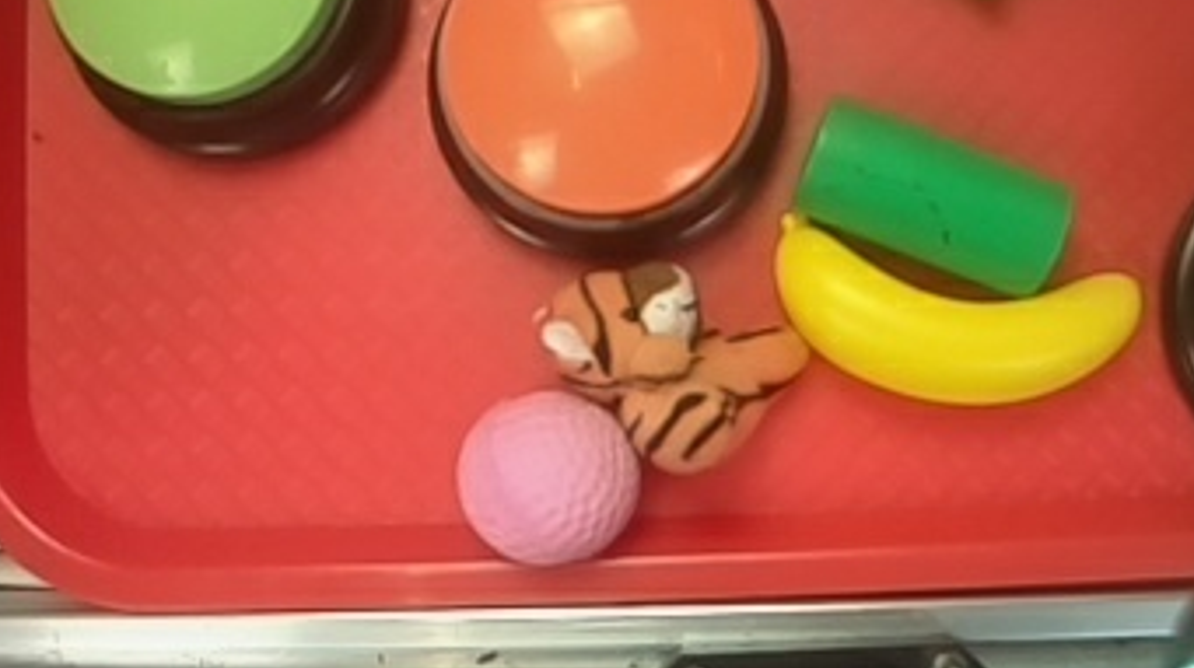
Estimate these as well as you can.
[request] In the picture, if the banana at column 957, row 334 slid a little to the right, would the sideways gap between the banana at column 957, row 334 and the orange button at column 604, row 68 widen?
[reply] Yes.
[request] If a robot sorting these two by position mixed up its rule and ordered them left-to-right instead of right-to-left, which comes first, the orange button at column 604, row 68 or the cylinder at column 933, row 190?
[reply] The orange button.
